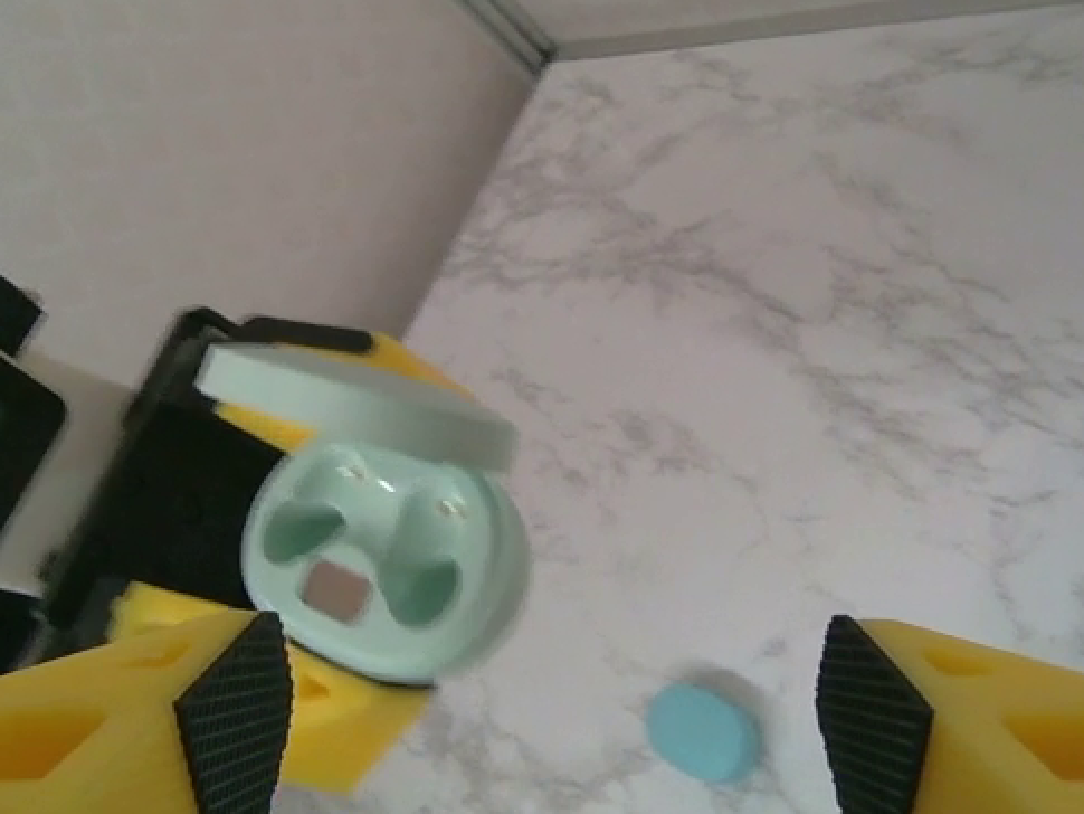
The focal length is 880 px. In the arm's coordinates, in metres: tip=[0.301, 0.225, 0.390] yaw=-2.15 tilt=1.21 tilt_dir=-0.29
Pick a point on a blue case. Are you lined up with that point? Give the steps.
Blue case: pixel (702, 732)
Spot straight below the gripper: below the image
Gap right in the image ≈ -0.177 m
Gap up in the image ≈ 0.074 m
Image right, in the arm's axes = (cos(yaw), sin(yaw)) = (cos(-2.15), sin(-2.15)) = (-0.547, -0.837)
Image up, in the arm's axes = (-sin(yaw), cos(yaw)) = (0.837, -0.547)
Move = gap right · image right + gap up · image up = -0.177 · (-0.547, -0.837) + 0.074 · (0.837, -0.547) = (0.159, 0.108) m
Target = tip + move = (0.301, 0.225) + (0.159, 0.108) = (0.460, 0.333) m
Length of the move = √(0.159² + 0.108²) = 0.192 m
Lined up (within 0.02 m)? 0.192 ≥ 0.02, so no
